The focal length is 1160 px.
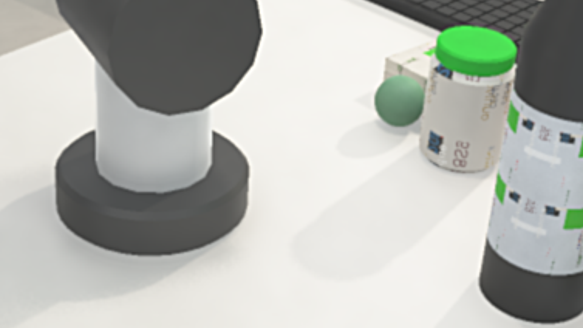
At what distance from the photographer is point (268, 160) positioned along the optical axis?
903 millimetres

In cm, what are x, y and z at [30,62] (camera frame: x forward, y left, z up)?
(101.7, 22.2, 8.7)

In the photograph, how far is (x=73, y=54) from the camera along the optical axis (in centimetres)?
103.5

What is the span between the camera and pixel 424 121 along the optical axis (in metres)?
0.904

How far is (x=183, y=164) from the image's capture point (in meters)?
0.788

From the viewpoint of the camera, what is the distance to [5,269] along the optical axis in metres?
0.767

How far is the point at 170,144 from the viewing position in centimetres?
77.5

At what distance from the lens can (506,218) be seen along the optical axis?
28.66 inches

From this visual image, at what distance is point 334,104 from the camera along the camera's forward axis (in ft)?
3.243

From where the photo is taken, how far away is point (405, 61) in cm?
100.6
